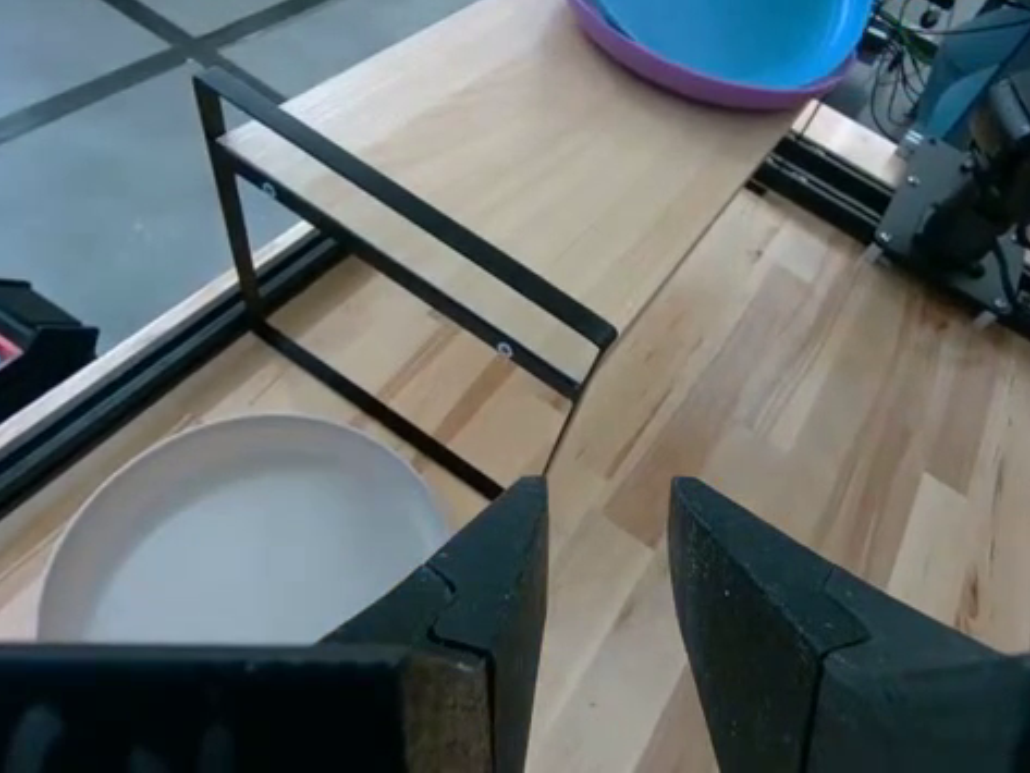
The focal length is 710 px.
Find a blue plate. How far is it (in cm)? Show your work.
Position in the image: (754, 35)
Edge pixels: (632, 39), (859, 39)
Apparent size = 859 - 632 = 227 px
Real size ≈ 14.1 cm
Distance from the camera = focal length * real size / apparent size = 710 * 14.1 / 227 = 44.1 cm
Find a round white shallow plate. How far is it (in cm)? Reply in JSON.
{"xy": [266, 521], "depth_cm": 36.7}
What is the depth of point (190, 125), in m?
1.763
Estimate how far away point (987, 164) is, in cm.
53.7
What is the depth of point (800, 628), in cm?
6.3
